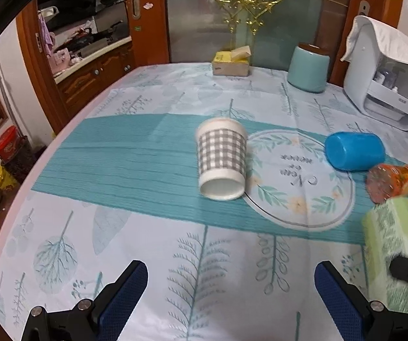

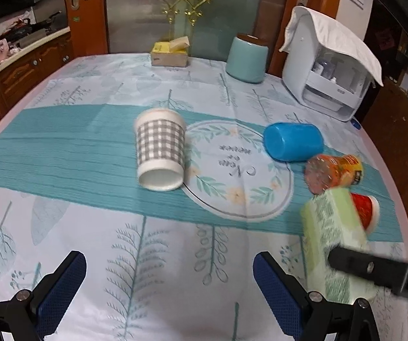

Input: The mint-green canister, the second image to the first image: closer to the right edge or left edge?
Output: right edge
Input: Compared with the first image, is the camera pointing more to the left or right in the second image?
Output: right
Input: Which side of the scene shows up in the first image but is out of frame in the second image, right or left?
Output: left
